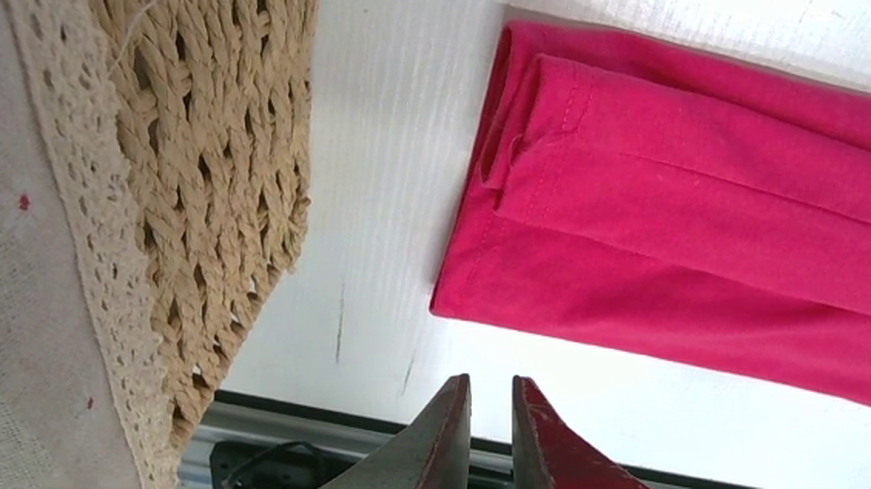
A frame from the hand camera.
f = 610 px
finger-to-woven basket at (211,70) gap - 4 inches.
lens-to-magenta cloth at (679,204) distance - 10 inches.
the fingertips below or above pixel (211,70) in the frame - Below.
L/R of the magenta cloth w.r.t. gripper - Right.
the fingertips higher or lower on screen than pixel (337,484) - Higher.
